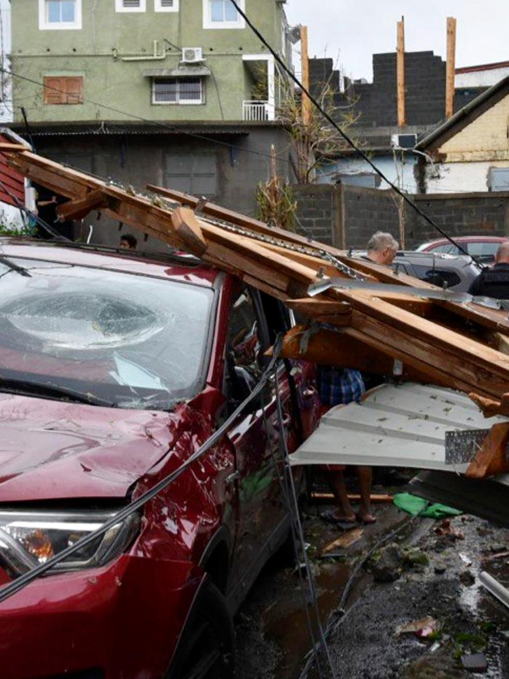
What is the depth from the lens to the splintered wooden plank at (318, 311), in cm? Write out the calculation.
Opposite edges: (285, 302), (351, 315)
Actual size across the line of sight ≈ 25.2 cm
Apparent size = √((351 − 285)² + (315 − 302)²) = 67 px
Focal length ≈ 850 px
Depth = focal length × actual size ÷ apparent size = 850 × 25.2 ÷ 67 = 319.7 cm
